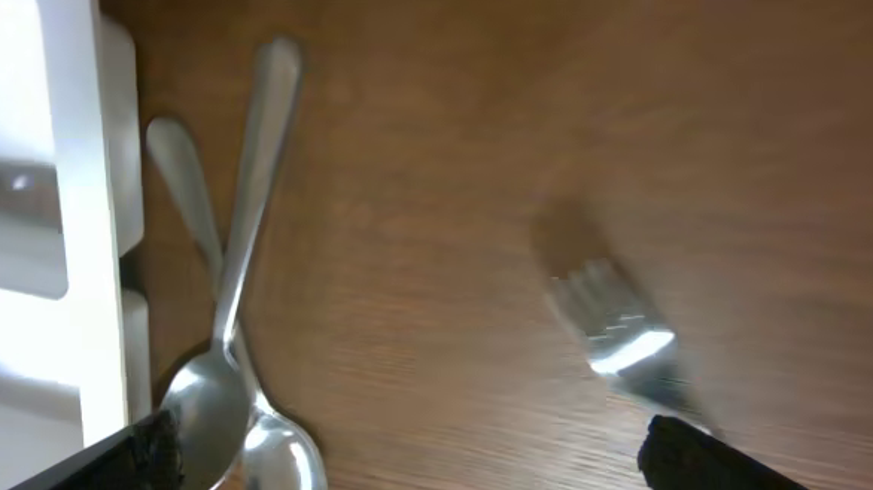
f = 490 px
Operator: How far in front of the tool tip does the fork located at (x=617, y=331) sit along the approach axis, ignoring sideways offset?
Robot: 78 millimeters
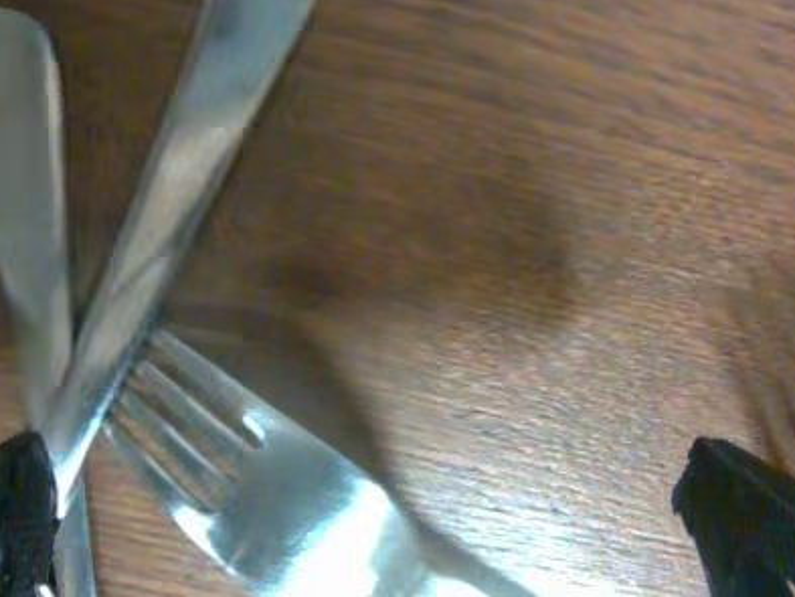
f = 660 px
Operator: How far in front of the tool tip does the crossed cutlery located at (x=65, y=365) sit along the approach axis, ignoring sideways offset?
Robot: 24 millimeters
